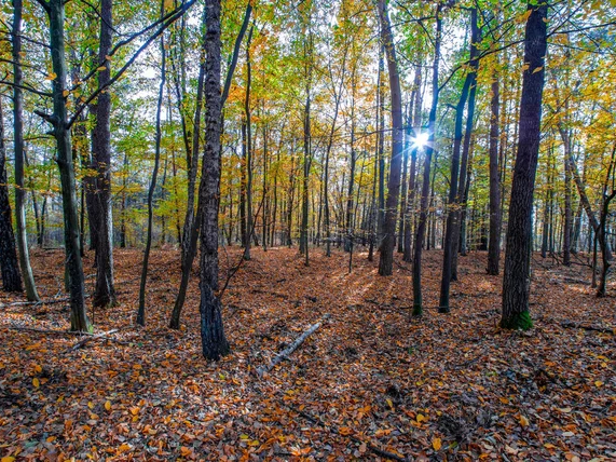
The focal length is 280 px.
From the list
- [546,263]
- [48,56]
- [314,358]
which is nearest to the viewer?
[314,358]

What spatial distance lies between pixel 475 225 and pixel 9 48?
87.2 feet

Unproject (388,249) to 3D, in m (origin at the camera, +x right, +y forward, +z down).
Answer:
(3.34, 11.65, 0.78)

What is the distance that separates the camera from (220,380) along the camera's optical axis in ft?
14.8

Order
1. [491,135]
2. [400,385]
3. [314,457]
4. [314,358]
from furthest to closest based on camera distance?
[491,135] > [314,358] > [400,385] > [314,457]

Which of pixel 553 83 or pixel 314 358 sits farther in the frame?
pixel 553 83

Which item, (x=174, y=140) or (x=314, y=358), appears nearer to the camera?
(x=314, y=358)

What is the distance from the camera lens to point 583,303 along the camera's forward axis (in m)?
7.98

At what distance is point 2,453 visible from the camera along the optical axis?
105 inches

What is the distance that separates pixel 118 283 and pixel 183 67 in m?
7.49

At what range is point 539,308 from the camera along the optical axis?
7.57 metres

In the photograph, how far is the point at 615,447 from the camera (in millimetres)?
2853

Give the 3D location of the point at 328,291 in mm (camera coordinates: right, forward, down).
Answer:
(730, 10030, 2167)

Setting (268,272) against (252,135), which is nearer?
(268,272)

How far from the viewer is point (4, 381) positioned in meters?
3.52

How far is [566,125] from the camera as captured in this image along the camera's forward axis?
8944mm

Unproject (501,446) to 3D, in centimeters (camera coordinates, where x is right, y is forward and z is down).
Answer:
(217, 317, 242)

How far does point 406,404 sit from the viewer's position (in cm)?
415

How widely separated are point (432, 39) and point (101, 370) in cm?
891

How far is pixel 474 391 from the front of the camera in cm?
414

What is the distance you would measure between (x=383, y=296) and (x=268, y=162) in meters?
12.6

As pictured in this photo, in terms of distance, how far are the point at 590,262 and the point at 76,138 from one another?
88.5ft

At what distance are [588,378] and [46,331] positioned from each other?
8.67 meters
